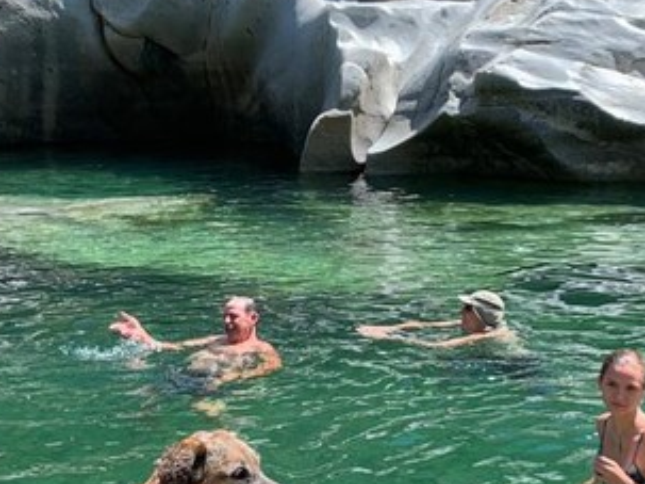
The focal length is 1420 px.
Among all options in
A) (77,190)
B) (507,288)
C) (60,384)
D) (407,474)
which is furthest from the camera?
(77,190)

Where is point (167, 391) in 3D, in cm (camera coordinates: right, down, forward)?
(-104, 100, 950)

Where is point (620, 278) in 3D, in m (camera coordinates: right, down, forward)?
(2.69, 0.33, 12.71)

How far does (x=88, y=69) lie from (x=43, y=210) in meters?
6.95

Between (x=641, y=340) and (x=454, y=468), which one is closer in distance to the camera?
(x=454, y=468)

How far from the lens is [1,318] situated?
38.4 ft

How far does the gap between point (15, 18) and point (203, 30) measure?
293 centimetres

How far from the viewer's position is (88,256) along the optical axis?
14386 mm

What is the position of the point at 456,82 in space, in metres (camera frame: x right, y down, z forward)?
(1.77, -2.10, 18.67)

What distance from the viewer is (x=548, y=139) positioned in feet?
60.1

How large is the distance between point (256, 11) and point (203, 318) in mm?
11045

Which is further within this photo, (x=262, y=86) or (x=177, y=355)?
(x=262, y=86)

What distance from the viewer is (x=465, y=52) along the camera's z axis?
743 inches

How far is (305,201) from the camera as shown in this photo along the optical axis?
1771 centimetres

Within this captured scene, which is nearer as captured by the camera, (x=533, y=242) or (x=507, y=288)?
(x=507, y=288)

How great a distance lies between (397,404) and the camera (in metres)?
9.25

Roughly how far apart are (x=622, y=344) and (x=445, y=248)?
13.3 feet

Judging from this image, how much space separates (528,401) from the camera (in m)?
9.21

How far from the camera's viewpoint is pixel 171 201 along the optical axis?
1784 cm

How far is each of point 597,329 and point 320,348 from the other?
2.19 meters

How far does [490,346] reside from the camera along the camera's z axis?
33.2 feet

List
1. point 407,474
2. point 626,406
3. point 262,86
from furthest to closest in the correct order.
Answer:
point 262,86, point 407,474, point 626,406

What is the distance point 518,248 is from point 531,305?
257 centimetres
